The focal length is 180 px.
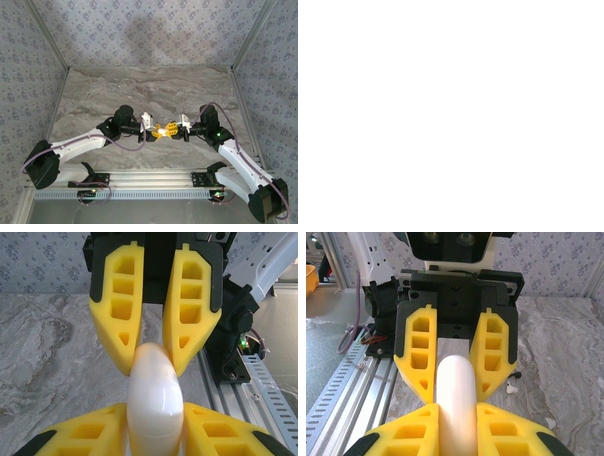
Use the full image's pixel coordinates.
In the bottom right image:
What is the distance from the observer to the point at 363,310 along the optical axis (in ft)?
1.974

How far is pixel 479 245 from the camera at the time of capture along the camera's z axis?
0.100 meters

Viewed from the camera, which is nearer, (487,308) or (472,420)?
(472,420)

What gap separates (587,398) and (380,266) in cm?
50.7

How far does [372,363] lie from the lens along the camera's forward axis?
41.5 cm

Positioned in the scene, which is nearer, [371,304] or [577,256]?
[371,304]

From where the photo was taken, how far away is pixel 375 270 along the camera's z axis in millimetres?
381

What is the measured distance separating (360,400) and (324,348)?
20.7 cm

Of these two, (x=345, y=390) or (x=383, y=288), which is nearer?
(x=345, y=390)

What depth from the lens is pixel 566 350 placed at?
477 mm

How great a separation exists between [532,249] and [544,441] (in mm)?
761

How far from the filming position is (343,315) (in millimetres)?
571

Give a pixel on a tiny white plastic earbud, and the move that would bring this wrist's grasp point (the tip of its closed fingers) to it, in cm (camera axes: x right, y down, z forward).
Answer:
(510, 388), offset (10.7, 5.3, 26.6)

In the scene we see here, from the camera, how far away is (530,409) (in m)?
0.340

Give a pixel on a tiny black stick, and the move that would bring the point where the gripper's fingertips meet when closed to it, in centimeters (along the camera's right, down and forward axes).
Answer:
[516, 374], offset (13.1, 3.1, 30.0)

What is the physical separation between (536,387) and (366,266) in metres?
0.435

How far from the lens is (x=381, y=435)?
6.3 cm

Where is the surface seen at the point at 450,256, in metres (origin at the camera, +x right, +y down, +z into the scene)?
(-0.004, -0.053, 0.110)

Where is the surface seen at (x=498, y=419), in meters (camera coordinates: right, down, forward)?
(0.017, 0.030, 0.073)
